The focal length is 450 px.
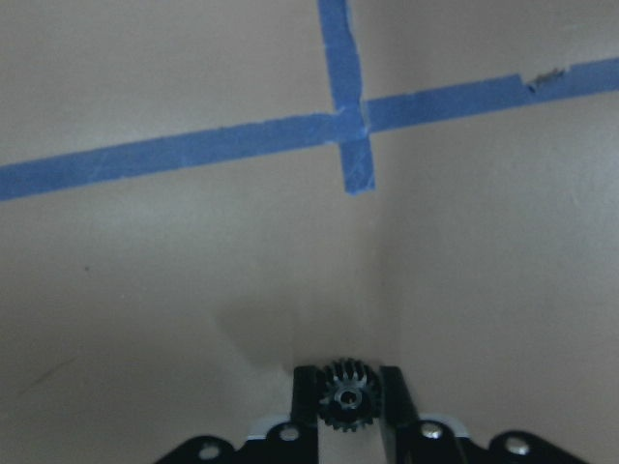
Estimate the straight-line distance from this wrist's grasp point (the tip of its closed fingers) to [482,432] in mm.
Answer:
54

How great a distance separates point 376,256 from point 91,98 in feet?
0.33

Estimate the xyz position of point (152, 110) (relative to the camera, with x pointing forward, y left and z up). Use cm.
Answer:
(13.3, 4.7, 3.6)

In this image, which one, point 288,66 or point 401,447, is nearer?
point 401,447

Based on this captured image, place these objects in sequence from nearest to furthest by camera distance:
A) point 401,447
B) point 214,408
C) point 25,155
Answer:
point 401,447 → point 25,155 → point 214,408

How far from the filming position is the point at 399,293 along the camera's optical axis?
0.15 m

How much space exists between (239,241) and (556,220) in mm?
107

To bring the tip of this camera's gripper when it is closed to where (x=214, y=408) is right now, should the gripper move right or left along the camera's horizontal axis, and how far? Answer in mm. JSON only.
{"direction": "left", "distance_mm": 46}

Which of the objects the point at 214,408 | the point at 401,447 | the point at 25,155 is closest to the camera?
the point at 401,447

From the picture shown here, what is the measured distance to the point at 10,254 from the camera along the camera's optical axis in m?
0.14

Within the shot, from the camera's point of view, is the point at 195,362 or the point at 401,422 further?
the point at 195,362

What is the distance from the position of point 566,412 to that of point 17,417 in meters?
0.20

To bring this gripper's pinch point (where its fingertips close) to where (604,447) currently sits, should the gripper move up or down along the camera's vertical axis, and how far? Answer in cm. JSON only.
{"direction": "down", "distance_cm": 2.6}

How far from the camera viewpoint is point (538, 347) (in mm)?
162

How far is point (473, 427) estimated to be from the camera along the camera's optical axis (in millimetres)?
166

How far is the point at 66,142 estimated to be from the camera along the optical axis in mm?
132

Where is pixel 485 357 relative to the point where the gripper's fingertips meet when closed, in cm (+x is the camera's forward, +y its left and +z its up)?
(0.0, -4.9, 1.3)

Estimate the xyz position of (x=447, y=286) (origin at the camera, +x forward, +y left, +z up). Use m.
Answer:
(0.153, -0.046, -0.018)

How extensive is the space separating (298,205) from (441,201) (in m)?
0.05

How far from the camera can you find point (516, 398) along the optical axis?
166 mm

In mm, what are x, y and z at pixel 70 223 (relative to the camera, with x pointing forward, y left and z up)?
(137, 74, 3)

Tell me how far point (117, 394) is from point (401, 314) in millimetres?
100

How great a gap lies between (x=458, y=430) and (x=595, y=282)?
0.277 ft

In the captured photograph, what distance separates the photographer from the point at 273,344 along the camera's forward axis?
0.15m

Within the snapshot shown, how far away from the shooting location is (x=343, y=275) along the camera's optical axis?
14.9 cm

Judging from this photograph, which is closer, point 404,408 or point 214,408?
point 404,408

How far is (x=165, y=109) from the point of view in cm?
13.3
